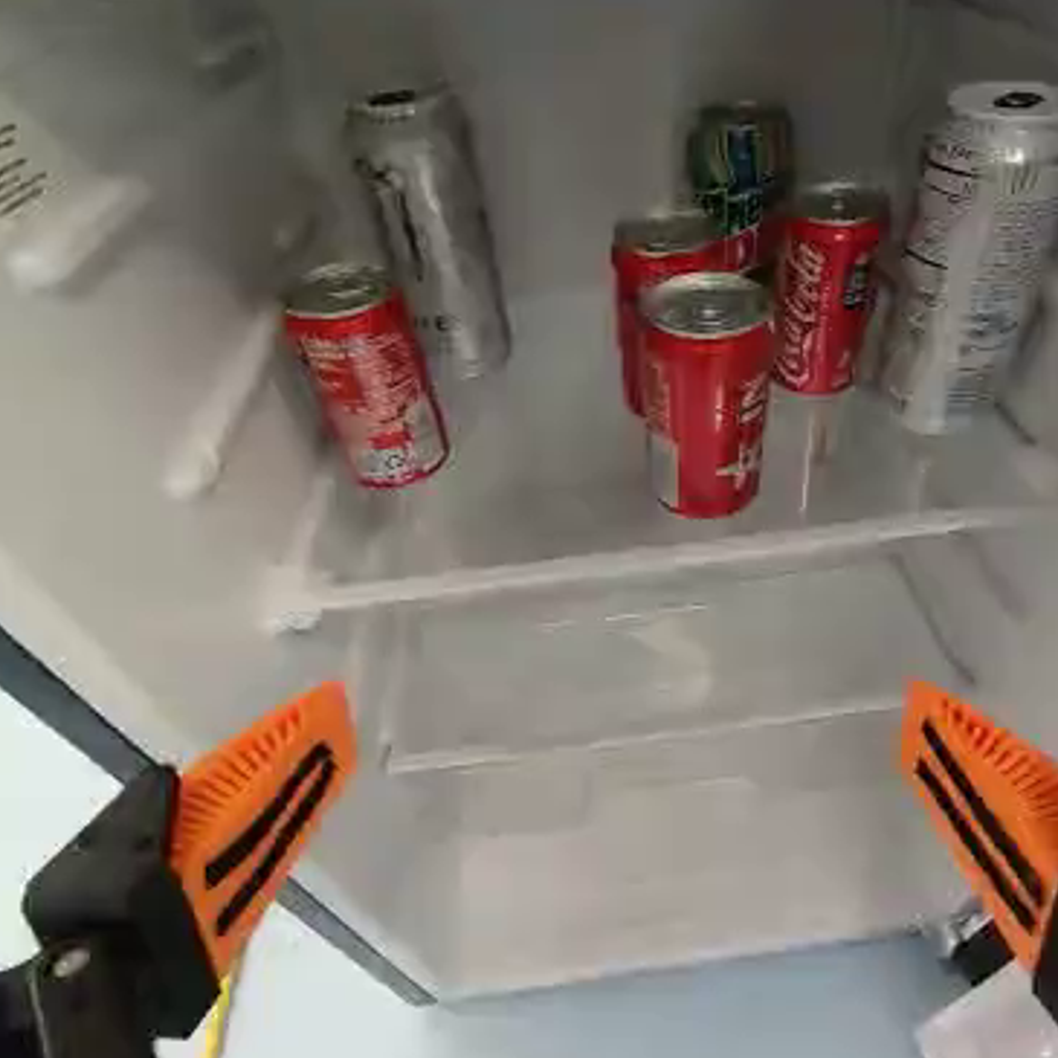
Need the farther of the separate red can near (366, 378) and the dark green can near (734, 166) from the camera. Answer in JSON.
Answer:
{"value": "dark green can"}
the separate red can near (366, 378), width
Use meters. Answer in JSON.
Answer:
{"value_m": 0.054}
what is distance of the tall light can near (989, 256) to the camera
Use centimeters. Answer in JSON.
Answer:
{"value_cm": 30.5}
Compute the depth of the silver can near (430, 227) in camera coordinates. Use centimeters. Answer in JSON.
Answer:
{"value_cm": 37.2}
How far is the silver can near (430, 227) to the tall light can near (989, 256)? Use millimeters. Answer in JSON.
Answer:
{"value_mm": 278}
